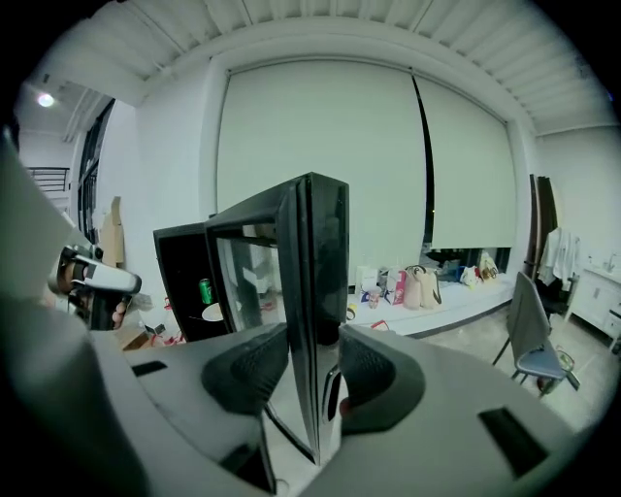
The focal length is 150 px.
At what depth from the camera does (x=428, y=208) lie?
989 millimetres

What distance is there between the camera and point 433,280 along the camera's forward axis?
0.909 metres

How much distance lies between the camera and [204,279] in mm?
613

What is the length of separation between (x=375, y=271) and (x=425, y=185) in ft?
2.637

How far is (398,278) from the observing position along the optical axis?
959 millimetres

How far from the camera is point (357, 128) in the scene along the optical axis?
2.763 feet

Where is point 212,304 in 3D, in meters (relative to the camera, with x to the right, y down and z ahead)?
(-0.496, 0.257, 0.613)

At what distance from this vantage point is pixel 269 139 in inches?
33.88

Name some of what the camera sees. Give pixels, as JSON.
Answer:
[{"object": "fridge door", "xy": [319, 243]}]

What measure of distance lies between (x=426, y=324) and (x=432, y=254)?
821 mm

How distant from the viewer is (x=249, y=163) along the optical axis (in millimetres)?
901

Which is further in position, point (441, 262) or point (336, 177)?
point (441, 262)

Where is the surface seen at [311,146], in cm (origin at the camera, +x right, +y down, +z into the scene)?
(-1.5, -73.0, 88.0)

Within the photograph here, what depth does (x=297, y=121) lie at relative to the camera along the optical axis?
830mm

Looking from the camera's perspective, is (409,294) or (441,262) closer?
(409,294)

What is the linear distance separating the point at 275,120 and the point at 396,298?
1.585 m
